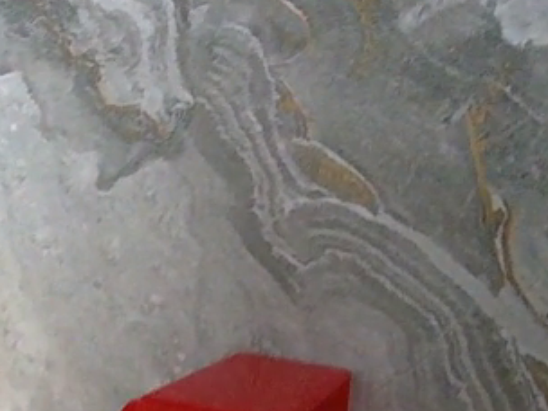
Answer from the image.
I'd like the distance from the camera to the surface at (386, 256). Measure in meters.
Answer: 0.107
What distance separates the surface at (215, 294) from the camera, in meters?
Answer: 0.117
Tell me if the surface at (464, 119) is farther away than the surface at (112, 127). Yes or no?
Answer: No
